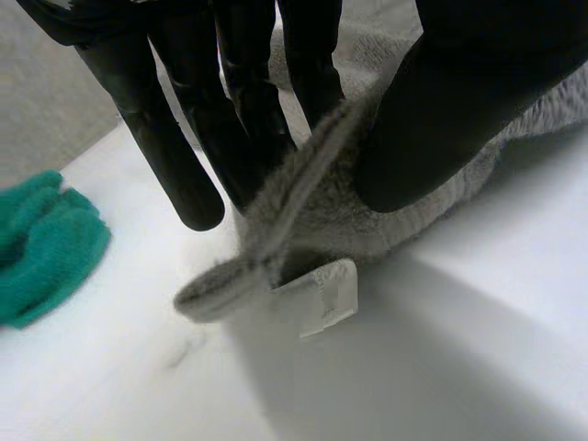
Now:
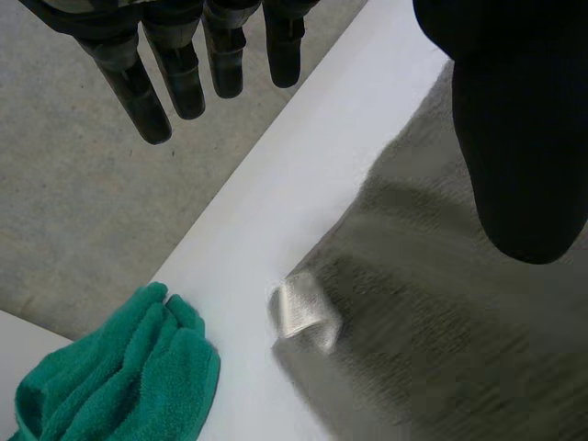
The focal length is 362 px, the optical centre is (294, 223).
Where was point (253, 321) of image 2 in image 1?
[148, 204]
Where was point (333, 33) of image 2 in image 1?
out of view
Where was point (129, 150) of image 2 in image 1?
[36, 43]
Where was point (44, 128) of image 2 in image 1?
out of view
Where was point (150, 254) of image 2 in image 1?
[41, 161]
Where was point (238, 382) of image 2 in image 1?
[126, 245]
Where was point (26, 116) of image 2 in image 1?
out of view
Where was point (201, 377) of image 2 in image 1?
[91, 241]
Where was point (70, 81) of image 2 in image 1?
out of view
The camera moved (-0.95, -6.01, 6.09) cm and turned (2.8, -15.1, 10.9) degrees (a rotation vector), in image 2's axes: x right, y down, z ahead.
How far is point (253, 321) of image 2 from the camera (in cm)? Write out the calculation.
In image 1: (148, 204)
Lens distortion: small
Corrected for the turn = (148, 204) rotated by (-2.8, 15.1, -10.9) degrees = (251, 240)
Disparity in y = 240 - 321 = -81 px
Pixels from centre = 240 - 223 = 17 px
Depth = (focal length * move down - pixels from centre * move ahead) / disparity = (362 * (-6.01) - 17 * 6.09) / (-81) = (-2175.62 - 103.53) / (-81) = -2279.15 / (-81) = 28.1 cm
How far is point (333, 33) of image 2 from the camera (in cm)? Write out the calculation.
In image 1: out of view, so can't triangulate
Depth ≈ 65.6 cm
